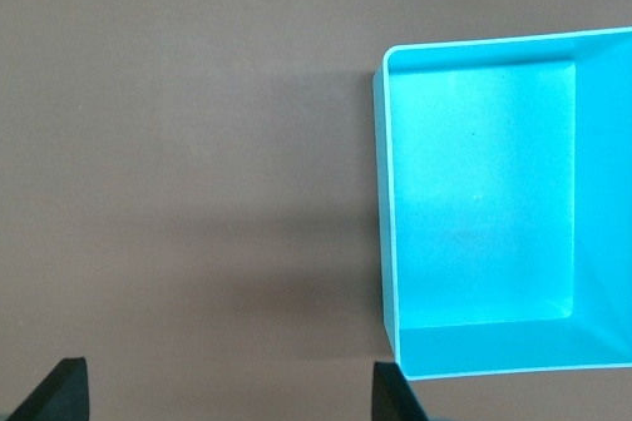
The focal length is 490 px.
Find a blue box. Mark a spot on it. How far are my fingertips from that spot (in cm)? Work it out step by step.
Where the fingertips would meet: pixel (234, 374), depth ≈ 16.4 cm
Blue box: pixel (516, 139), depth ≈ 53.8 cm
Ahead = object depth − fingertip depth = 53.8 − 16.4 = 37.4 cm
Right of the fingertips ≈ 28.9 cm
Down from the fingertips ≈ -12.4 cm
Total distance = √(ahead² + right² + down²) = √(37.4² + 28.9² + (-12.4)²) = 48.9 cm
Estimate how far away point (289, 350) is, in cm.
57.8
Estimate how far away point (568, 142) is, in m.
0.537
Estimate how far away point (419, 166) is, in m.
0.545
